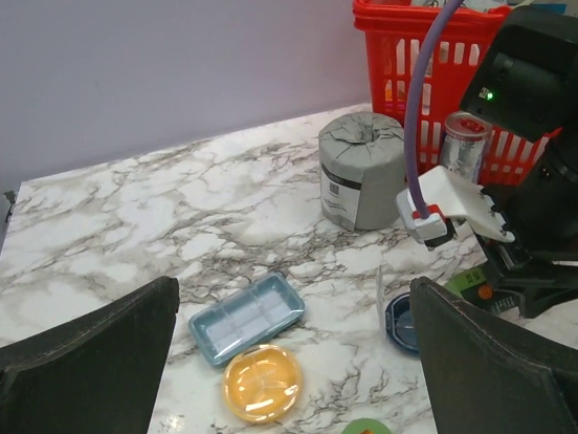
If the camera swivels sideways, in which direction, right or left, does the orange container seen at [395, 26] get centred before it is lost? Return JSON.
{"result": "right"}
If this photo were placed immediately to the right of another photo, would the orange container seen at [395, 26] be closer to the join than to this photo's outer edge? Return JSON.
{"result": "no"}
